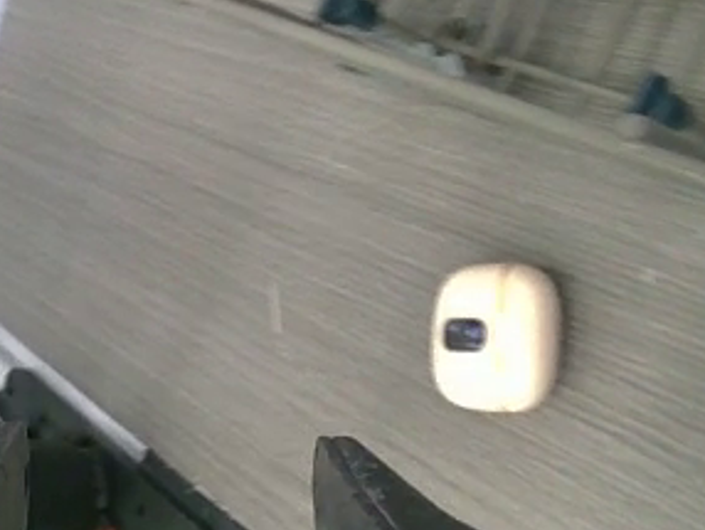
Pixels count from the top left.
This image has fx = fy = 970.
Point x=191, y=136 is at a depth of 0.492 metres.
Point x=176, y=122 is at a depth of 0.500 metres.
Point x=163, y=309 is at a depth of 0.491 metres.
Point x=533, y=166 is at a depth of 0.373 metres.
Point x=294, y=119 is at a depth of 0.449 metres.
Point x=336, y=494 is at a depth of 0.127 metres.
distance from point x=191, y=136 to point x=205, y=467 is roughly 0.167 metres
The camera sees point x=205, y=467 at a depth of 0.461 metres.
